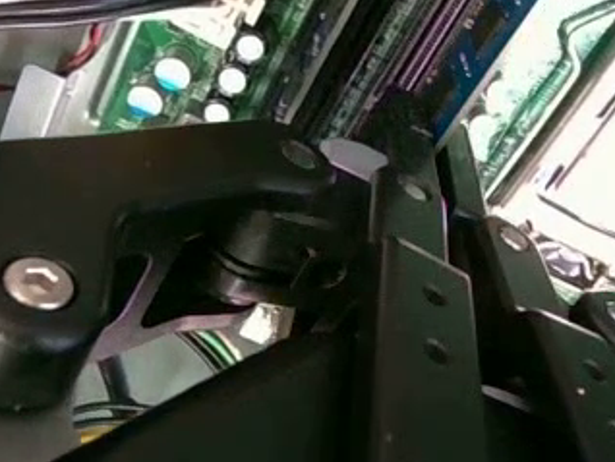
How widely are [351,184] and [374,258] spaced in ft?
0.088

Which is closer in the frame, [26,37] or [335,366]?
[335,366]

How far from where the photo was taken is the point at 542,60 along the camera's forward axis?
0.554ft

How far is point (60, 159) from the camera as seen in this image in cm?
9.2

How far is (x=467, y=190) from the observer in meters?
0.142

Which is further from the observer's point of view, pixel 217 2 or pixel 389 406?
pixel 217 2

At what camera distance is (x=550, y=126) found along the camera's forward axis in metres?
0.175

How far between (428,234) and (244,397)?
46 mm

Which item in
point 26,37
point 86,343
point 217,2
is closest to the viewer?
point 86,343

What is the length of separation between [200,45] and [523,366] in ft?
0.349

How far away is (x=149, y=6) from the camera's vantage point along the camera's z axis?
0.422 feet

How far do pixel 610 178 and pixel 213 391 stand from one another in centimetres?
13.3

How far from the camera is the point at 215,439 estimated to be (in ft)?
0.241

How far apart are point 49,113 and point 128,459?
0.459 feet

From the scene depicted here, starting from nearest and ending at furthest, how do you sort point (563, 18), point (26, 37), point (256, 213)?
1. point (256, 213)
2. point (563, 18)
3. point (26, 37)

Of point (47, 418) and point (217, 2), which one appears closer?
point (47, 418)

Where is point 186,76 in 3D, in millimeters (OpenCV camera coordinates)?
(-26, -34, 170)

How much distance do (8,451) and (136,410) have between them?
0.612 ft

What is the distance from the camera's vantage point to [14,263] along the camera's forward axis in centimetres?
7.6

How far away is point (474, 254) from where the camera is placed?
0.125 meters

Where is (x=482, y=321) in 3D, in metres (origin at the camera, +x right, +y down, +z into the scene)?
(0.026, 0.014, 0.114)

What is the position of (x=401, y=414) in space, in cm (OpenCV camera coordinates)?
(0.9, 1.8, 7.5)

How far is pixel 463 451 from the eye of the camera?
7.4 centimetres
